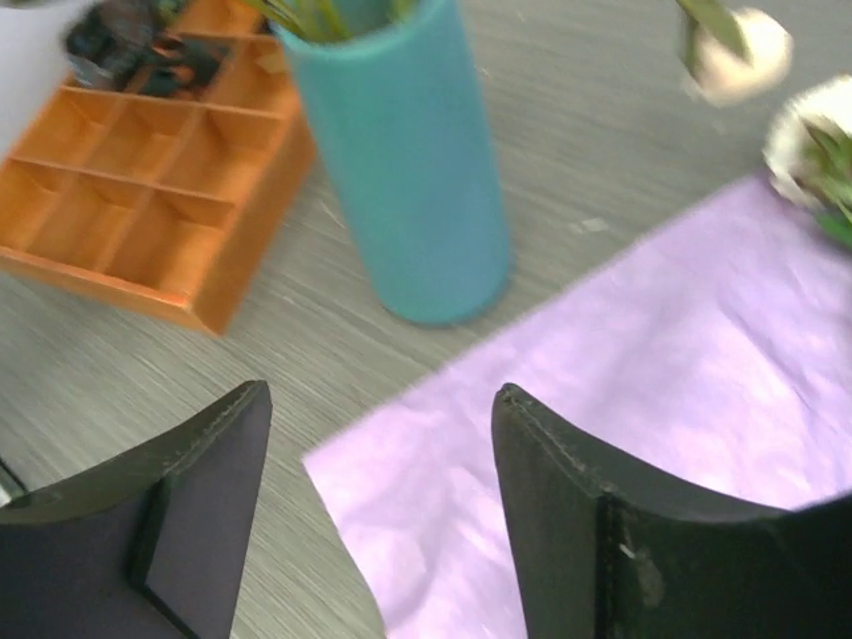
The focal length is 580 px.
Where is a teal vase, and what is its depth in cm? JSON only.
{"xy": [389, 89], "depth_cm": 22.5}
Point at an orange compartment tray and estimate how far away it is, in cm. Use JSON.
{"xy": [209, 160], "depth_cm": 49.0}
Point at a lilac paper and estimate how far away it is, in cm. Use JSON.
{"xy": [707, 353], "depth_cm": 33.9}
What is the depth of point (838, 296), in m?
0.337
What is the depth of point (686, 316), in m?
0.352
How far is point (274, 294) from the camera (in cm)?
43.2
